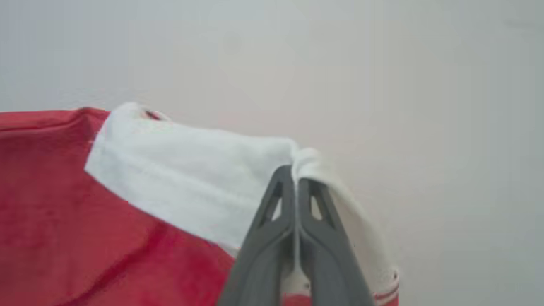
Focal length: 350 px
From the lens, the point at (16,22) is about 12.8 inches away.
The point at (304,9) and the point at (130,37) sit about 6.0 inches from each other.
The depth of the point at (40,222) is 10.1 inches.
In this image, the depth of the point at (234,108) is roughly 12.0 inches.
The point at (90,2) has a depth from the camera of 12.3 inches.
In this image, the depth of the point at (386,198) is roughly 10.9 inches.
